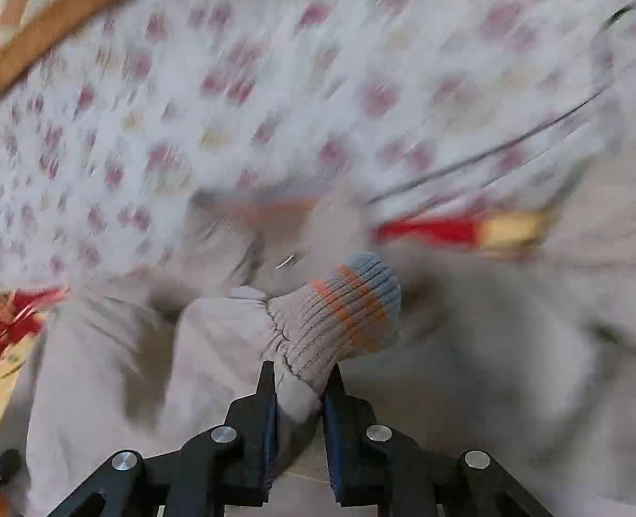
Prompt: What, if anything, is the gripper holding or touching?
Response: Light grey fabric with a ribbed, striped end

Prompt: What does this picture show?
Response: A black two-jaw gripper has hold of light grey fabric with a ribbed end striped in orange and blue, in front of more pale cloth and a white floral-patterned fabric.

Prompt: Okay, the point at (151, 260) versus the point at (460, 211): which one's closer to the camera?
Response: The point at (460, 211)

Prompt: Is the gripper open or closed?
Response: Partly closed, around fabric

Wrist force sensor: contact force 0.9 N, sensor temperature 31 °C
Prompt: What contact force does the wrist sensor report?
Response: 0.9 N

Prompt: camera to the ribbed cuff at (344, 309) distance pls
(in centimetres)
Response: 10.3 cm

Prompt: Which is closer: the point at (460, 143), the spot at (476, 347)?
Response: The spot at (476, 347)

